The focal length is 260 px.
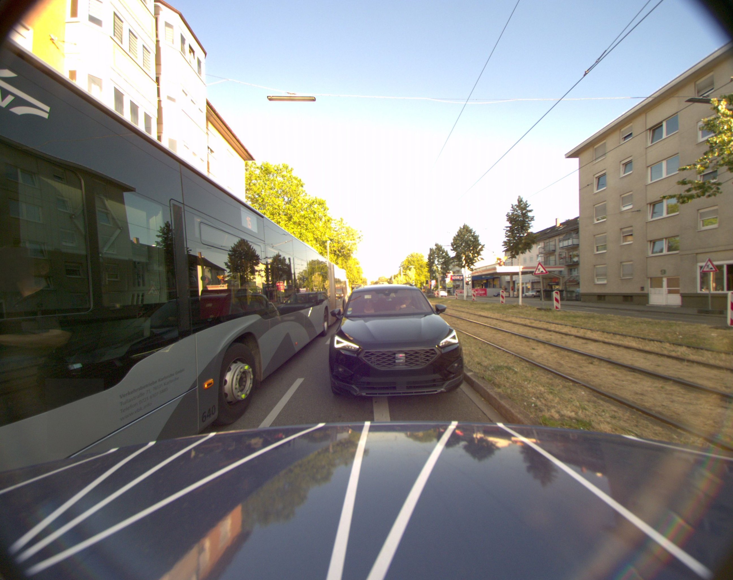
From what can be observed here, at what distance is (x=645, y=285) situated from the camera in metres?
19.0

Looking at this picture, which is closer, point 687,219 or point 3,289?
point 3,289

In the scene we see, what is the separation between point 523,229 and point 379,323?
1706cm

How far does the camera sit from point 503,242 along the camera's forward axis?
17.8 meters

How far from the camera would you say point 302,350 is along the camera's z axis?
237 inches

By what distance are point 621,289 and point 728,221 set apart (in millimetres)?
7260

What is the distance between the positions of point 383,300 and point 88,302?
3700mm

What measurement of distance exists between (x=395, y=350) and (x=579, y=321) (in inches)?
483

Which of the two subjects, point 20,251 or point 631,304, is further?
point 631,304

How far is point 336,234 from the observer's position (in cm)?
4700

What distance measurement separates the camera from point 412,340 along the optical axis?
138 inches

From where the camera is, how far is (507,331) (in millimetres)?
9540

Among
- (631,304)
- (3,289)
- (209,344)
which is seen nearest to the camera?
(3,289)

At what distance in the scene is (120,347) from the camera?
1656 millimetres

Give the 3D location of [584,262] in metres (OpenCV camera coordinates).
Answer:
(20.45, -2.82, 24.27)

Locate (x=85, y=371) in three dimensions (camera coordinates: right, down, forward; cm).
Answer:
(-186, 52, 169)

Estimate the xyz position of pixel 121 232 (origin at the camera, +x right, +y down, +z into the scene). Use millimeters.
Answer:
(-1758, -427, 1838)

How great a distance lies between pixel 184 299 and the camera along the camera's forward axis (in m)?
2.31

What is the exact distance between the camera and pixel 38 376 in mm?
1374

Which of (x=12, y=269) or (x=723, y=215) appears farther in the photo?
(x=723, y=215)

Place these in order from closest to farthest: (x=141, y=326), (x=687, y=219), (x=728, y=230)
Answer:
1. (x=141, y=326)
2. (x=728, y=230)
3. (x=687, y=219)

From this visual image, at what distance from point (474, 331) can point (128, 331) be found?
9834 mm

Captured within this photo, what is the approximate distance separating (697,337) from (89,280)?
1285 centimetres
